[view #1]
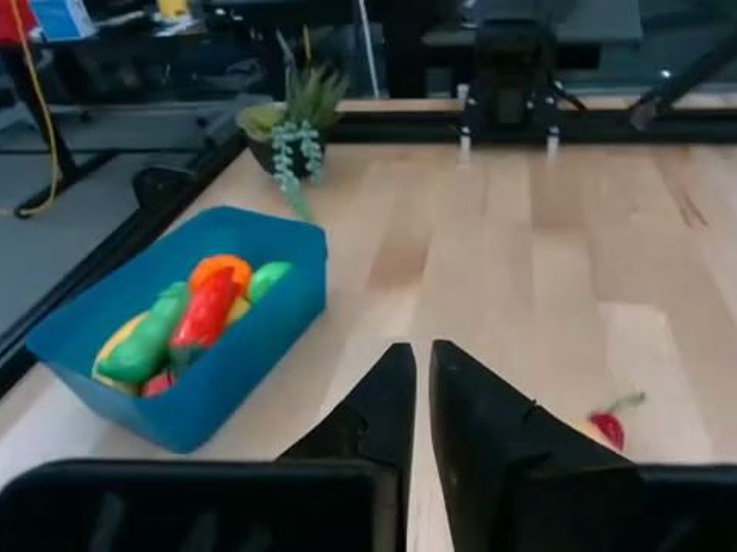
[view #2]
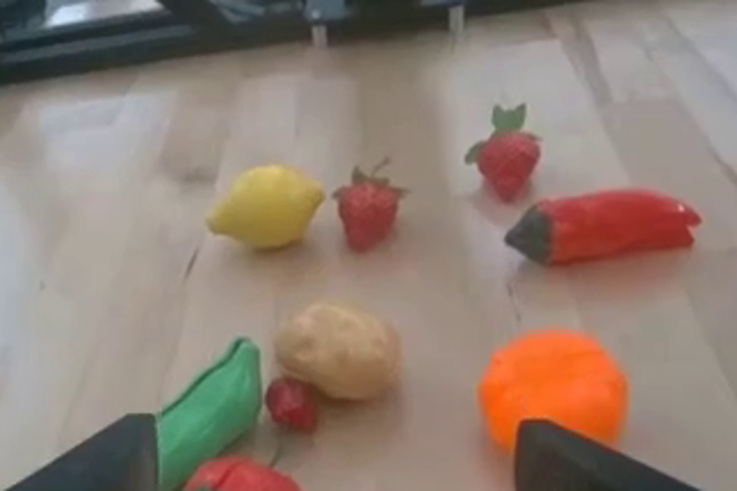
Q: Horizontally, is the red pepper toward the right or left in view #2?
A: Right.
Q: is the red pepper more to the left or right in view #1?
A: Left.
